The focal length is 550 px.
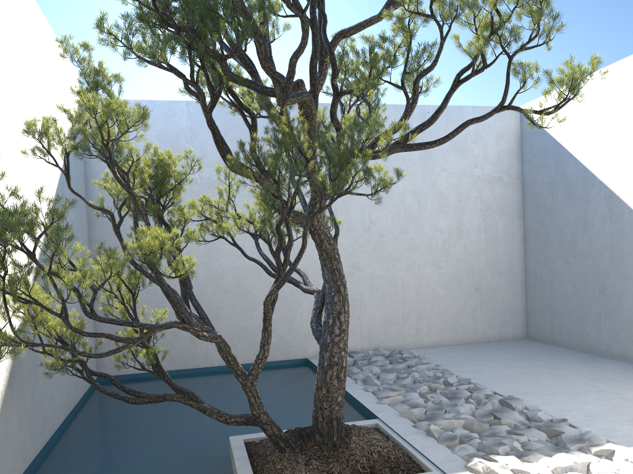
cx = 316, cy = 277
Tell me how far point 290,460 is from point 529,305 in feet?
14.8

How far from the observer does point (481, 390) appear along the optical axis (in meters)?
4.17

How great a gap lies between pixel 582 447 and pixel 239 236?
3.82 metres

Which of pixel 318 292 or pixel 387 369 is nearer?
pixel 318 292

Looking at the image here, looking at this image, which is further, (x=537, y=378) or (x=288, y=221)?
(x=537, y=378)

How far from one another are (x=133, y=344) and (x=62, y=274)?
48cm

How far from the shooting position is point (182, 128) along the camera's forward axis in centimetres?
558

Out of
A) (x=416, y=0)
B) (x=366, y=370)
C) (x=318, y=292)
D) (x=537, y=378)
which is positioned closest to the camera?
(x=416, y=0)

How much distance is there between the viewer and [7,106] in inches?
121

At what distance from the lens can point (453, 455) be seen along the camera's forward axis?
9.75ft

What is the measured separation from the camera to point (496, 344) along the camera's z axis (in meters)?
6.26

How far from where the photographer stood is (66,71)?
15.7 ft

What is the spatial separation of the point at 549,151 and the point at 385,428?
4.00 metres

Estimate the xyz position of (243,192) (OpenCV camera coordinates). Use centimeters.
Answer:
(-77, -88, 574)

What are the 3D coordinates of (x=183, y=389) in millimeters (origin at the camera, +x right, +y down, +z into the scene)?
(-709, 606, 2923)

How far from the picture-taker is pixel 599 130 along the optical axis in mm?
5236

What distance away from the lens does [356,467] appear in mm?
2802

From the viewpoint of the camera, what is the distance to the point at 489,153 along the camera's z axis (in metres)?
6.38

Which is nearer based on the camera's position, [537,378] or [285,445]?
[285,445]

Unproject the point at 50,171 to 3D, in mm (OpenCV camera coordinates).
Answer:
(-1948, -768, 4001)

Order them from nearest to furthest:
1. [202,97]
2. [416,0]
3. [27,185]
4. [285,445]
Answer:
1. [416,0]
2. [202,97]
3. [285,445]
4. [27,185]

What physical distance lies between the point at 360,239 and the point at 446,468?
3539mm

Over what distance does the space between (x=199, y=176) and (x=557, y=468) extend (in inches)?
169
